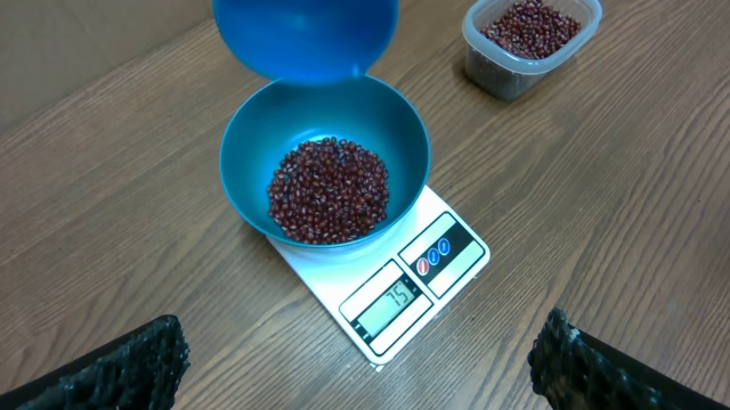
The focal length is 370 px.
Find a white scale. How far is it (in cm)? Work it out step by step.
Pixel: (383, 283)
Opposite edges: (324, 305), (443, 201)
Span in pixels = √((443 − 324)² + (305 − 201)²) = 158 px
Actual span ≈ 15.1 cm
Depth = focal length × actual span / span in pixels = 370 × 15.1 / 158 = 35.4 cm
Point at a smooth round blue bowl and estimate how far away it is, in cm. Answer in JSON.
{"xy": [356, 109], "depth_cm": 36.0}
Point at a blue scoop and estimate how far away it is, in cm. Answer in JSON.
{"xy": [308, 41], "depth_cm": 19.9}
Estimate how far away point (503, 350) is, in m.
0.329
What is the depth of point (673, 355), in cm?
33.0
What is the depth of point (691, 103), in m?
0.457
